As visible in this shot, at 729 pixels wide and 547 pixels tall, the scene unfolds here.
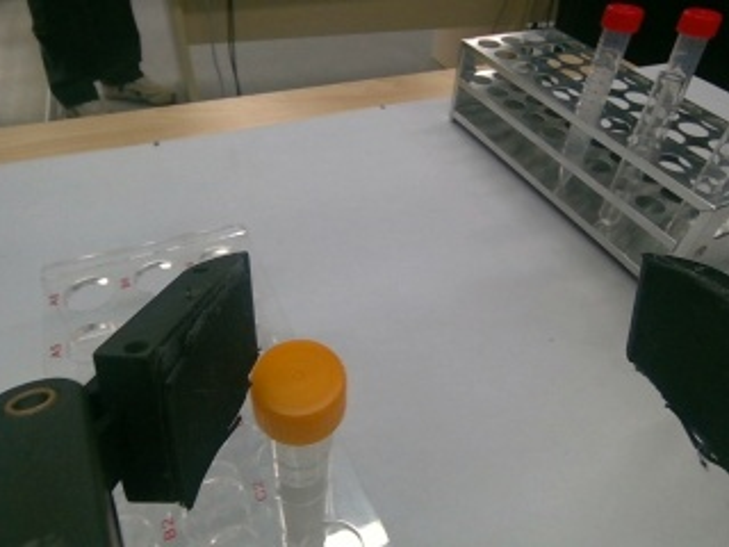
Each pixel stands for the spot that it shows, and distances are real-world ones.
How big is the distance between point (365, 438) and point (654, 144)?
24.0 cm

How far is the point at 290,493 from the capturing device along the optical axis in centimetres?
13.1

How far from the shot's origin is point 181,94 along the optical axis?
75.62 inches

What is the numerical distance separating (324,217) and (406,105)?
0.186 m

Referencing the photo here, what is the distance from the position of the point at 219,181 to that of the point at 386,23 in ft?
4.552

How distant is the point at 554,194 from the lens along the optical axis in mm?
351

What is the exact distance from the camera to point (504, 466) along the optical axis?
0.720 feet

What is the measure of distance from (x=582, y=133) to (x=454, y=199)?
0.097 meters

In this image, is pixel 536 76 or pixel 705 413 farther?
pixel 536 76

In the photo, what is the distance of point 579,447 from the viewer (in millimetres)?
227

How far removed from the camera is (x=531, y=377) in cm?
25.4

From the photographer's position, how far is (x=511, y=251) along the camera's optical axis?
0.324m

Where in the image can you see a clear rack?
(124,279)

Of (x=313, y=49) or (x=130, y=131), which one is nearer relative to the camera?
(x=130, y=131)

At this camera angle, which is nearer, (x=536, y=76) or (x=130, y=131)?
(x=536, y=76)

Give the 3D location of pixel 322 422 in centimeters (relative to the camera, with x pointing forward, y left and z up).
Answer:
(10.4, 0.9, -3.1)

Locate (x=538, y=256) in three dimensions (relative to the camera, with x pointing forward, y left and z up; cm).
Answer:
(32.3, -11.6, 1.1)

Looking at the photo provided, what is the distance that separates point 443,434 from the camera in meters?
0.230
